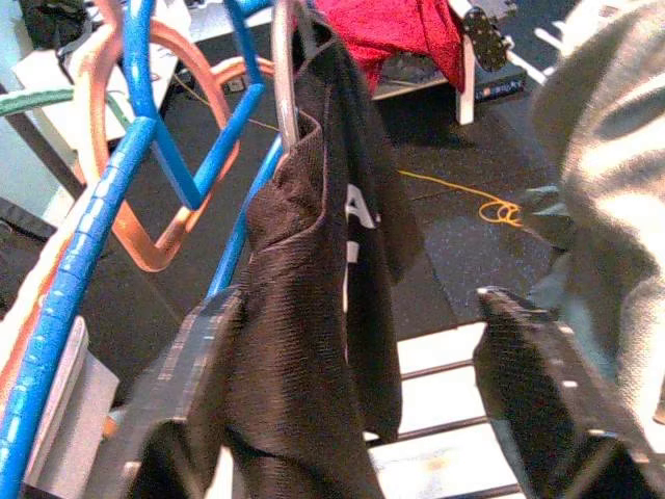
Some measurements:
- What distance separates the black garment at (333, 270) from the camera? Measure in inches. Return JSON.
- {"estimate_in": 4.5}
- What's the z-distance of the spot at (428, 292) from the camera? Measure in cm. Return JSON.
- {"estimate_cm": 100.7}
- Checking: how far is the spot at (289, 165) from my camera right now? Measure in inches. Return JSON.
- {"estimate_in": 4.7}
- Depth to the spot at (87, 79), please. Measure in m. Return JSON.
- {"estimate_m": 0.136}
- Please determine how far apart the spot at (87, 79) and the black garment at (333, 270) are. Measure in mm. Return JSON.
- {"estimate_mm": 103}
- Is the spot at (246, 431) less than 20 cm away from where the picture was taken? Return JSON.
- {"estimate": true}
